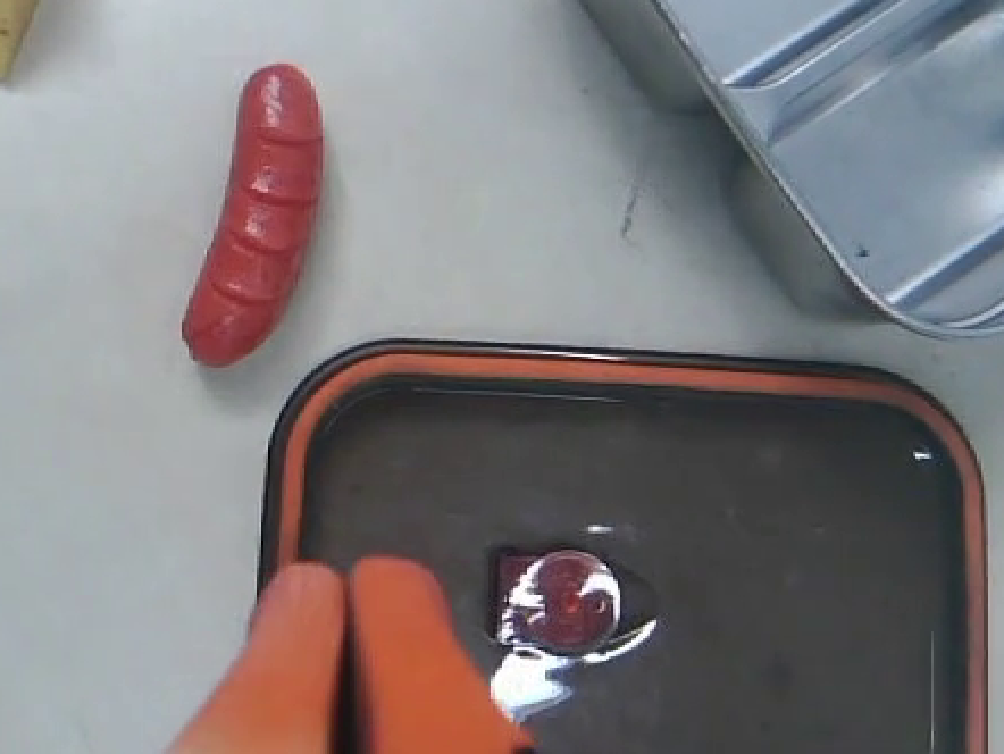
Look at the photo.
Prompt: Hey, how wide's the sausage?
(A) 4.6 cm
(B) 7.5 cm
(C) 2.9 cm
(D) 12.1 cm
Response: C

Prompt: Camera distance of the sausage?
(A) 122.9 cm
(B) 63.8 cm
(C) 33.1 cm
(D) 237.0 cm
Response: C

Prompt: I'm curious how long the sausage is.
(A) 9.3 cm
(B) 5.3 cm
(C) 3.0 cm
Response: A

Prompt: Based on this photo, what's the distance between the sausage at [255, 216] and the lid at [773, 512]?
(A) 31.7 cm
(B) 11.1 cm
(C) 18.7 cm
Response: C

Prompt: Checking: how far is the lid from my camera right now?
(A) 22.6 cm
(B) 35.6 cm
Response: B

